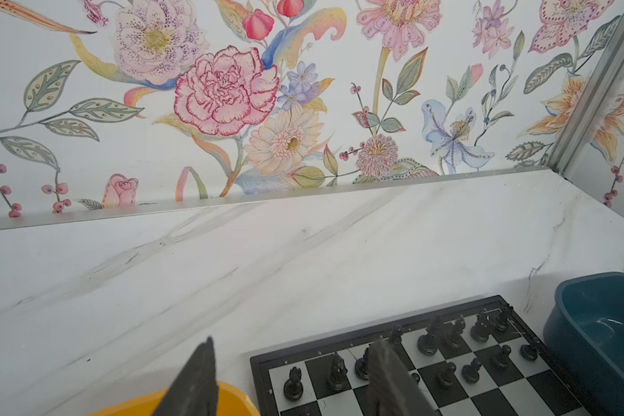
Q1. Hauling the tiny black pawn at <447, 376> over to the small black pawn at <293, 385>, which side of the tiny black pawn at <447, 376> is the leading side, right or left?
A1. Left

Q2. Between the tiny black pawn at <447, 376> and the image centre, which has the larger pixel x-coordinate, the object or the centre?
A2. The object

